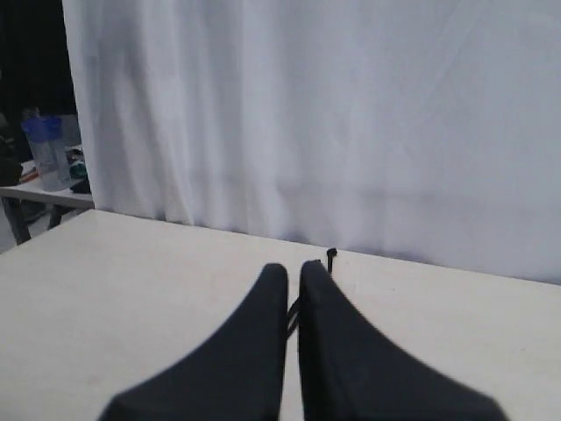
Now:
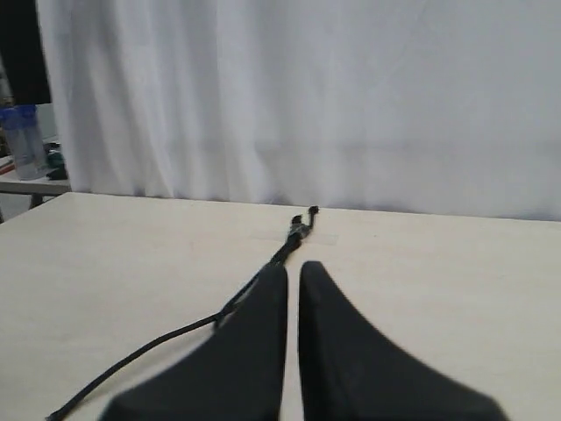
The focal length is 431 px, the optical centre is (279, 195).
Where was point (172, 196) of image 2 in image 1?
[192, 223]
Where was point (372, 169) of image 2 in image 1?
[393, 216]
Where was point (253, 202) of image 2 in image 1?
[272, 237]
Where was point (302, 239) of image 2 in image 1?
hidden
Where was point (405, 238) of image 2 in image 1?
[422, 294]
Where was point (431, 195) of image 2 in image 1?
[451, 247]
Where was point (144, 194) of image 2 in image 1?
[165, 218]
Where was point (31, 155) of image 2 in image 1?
[54, 164]
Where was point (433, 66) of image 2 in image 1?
[462, 123]
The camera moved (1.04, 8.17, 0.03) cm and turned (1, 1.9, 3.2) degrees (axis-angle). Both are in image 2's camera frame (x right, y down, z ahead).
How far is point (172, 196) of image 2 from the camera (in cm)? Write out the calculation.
In image 1: (192, 223)
Lens distortion: small
Without the rotation = (192, 223) rotated by (-1, -1.9, -3.2) degrees = (179, 236)
Parallax in y = 236 - 196 = 40 px
Pixels from centre = 236 - 195 = 41 px
Depth = (focal length * move down - pixels from centre * move ahead) / parallax = (431 * 8.17 - 41 * 0.03) / 40 = (3521.27 - 1.23) / 40 = 3520.04 / 40 = 88.0 cm
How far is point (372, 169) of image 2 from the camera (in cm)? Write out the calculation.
In image 1: (393, 216)
Lens distortion: small
Without the rotation = (393, 216) rotated by (-1, -1.9, -3.2) degrees = (379, 217)
Parallax in y = 217 - 169 = 48 px
Pixels from centre = 217 - 195 = 22 px
Depth = (focal length * move down - pixels from centre * move ahead) / parallax = (431 * 8.17 - 22 * 0.03) / 48 = (3521.27 - 0.66) / 48 = 3520.61 / 48 = 73.3 cm
